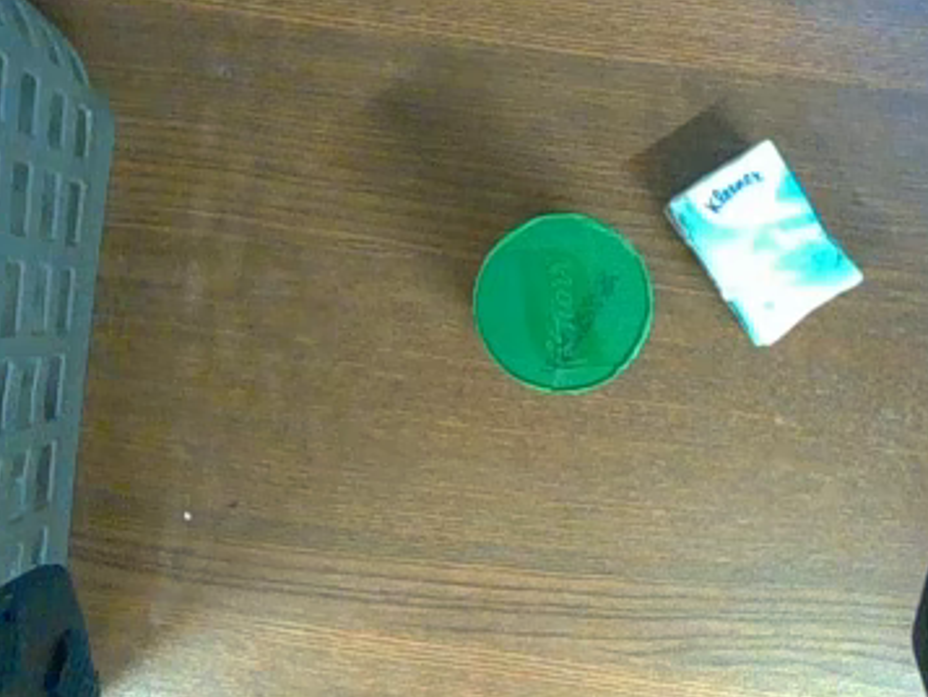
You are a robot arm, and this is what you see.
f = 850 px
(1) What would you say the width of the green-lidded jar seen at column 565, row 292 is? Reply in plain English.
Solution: That'd be about 6.5 cm.
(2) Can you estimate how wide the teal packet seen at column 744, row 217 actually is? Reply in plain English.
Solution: 5.0 cm or so.
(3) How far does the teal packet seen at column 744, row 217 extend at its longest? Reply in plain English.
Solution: Around 7.2 cm long.
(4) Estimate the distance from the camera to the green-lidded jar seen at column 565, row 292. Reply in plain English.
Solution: Maybe 31.0 cm.
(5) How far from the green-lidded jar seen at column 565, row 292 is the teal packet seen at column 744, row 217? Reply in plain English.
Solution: My estimate is 10.1 cm.
